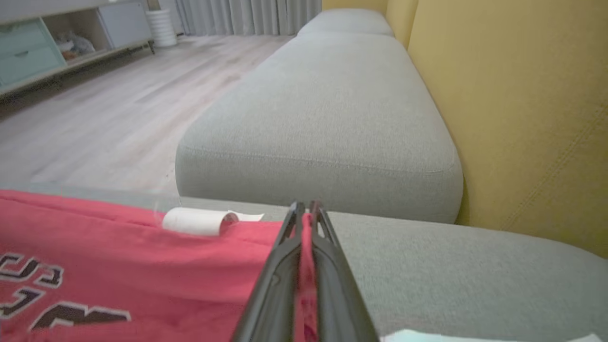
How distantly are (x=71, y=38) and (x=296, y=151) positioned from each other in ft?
8.500

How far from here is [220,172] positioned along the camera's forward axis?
43.2 centimetres

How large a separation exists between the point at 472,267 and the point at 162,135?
1294 mm

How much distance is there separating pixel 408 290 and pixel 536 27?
1.289 ft

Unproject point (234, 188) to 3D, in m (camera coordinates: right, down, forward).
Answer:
(-0.129, -0.003, 0.435)

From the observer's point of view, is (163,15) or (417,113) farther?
(163,15)

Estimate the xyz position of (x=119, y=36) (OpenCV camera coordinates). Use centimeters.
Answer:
(-161.6, -134.7, 197.3)

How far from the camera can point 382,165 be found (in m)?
0.385

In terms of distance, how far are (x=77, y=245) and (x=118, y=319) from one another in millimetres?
61

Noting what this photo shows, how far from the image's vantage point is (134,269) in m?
0.154

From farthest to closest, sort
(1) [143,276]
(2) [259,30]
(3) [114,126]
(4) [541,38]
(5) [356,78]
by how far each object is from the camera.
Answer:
(2) [259,30] > (3) [114,126] > (5) [356,78] > (4) [541,38] > (1) [143,276]

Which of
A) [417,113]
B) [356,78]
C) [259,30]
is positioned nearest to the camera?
[417,113]

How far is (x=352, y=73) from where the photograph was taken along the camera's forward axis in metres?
0.626

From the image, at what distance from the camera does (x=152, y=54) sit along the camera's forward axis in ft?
7.803

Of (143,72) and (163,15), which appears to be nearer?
(143,72)

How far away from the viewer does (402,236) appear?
25.1 cm

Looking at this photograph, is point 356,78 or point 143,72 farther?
point 143,72

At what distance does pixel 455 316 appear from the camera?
176mm

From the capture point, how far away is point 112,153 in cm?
103.2

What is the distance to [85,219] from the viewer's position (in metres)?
0.171

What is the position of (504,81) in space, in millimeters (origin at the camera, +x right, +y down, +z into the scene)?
(313, -169, 353)

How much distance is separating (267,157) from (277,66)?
1.388ft

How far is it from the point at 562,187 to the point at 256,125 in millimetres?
462
